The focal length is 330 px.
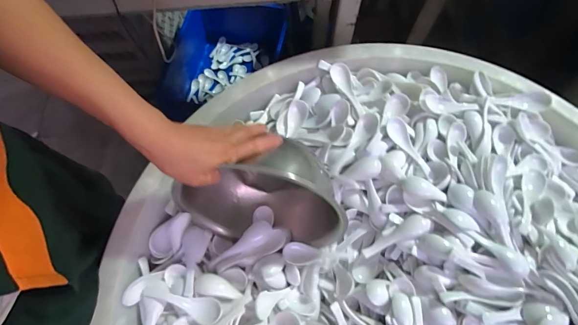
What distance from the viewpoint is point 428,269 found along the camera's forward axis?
478 mm

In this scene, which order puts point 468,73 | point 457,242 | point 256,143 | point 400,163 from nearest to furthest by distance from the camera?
point 256,143, point 457,242, point 400,163, point 468,73

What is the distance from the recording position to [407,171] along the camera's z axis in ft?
1.733

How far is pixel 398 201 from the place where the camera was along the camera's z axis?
0.527 metres

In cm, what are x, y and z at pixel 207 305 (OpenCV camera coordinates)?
(-11.9, 20.7, 47.3)

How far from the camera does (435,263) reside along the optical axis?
1.600 ft

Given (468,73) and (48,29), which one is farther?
(468,73)

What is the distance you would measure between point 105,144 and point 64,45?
1112 mm

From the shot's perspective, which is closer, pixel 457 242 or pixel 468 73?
pixel 457 242

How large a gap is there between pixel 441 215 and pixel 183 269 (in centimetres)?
40.3

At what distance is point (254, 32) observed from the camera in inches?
58.60

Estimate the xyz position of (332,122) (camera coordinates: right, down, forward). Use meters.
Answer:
(0.077, -0.070, 0.571)

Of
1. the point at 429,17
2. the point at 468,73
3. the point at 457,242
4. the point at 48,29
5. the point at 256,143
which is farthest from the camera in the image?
the point at 429,17

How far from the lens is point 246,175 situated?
564mm

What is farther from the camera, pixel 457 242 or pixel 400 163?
pixel 400 163

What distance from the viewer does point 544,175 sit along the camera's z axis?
1.725ft

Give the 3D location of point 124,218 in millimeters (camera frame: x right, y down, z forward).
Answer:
(-234, 80, 466)

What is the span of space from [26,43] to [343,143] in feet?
1.409

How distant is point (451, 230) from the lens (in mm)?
481

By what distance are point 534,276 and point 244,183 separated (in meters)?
0.459

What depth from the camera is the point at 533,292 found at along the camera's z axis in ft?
1.479

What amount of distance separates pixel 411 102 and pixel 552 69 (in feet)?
3.159

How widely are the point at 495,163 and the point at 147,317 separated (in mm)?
563
